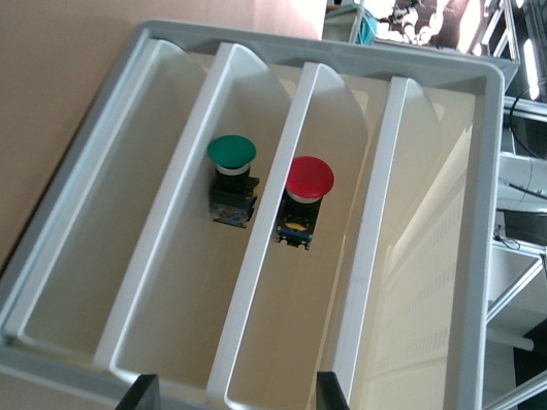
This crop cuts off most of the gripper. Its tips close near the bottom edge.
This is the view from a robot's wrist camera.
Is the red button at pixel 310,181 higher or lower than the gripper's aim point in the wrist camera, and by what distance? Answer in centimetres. That's 9.3 centimetres up, gripper frame.
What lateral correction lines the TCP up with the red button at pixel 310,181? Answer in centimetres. Maybe 4.4 centimetres to the right.
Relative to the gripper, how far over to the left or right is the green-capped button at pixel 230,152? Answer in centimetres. Best guess: 1.7 centimetres to the left.
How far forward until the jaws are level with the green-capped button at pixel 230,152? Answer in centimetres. Around 16.7 centimetres forward.
